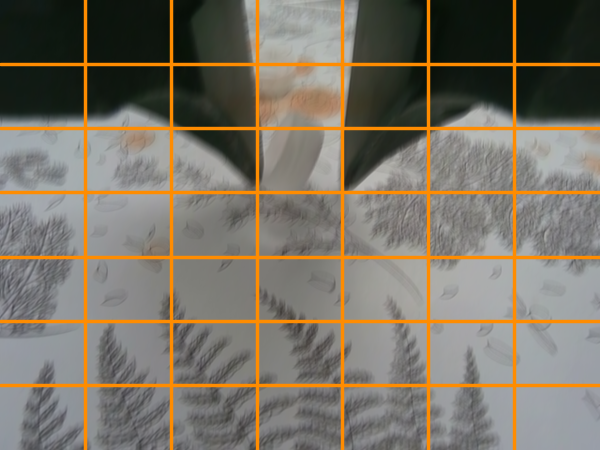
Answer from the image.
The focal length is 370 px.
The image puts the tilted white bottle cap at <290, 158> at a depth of 14.7 centimetres.
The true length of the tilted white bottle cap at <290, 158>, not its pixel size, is 3.4 centimetres.
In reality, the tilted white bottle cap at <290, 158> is 2.1 centimetres wide.
